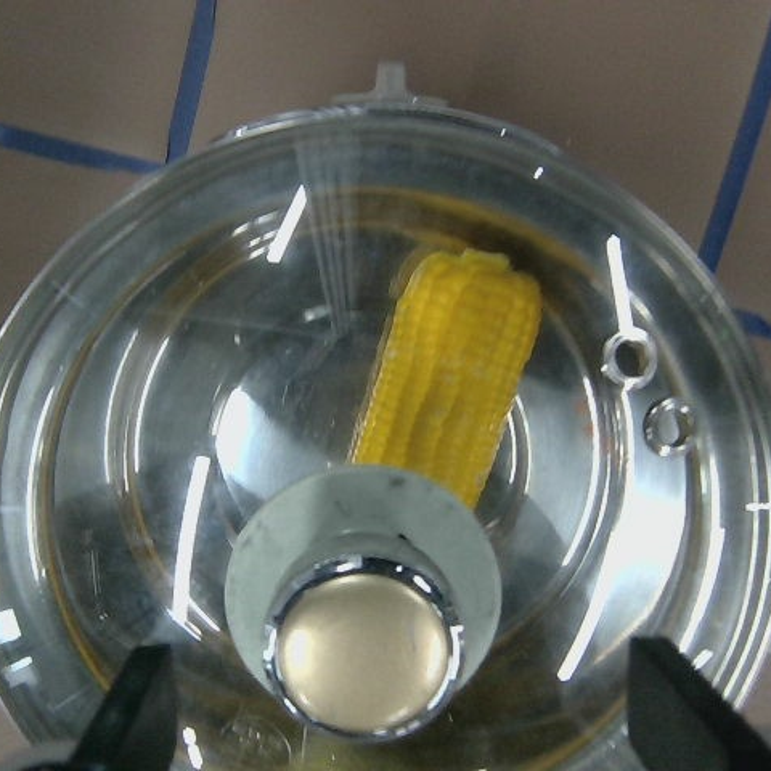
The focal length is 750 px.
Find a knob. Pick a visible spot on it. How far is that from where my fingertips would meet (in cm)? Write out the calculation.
Where the fingertips would meet: pixel (395, 654), depth ≈ 16.0 cm
Knob: pixel (362, 652), depth ≈ 15.9 cm
Ahead = object depth - fingertip depth = 15.9 - 16.0 = -0.1 cm
Right of the fingertips ≈ -0.7 cm
Down from the fingertips ≈ -0.1 cm
Total distance = √(ahead² + right² + down²) = √((-0.1)² + (-0.7)² + (-0.1)²) = 0.7 cm
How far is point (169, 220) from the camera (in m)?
0.212
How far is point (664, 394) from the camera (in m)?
0.225
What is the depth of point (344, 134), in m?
0.203
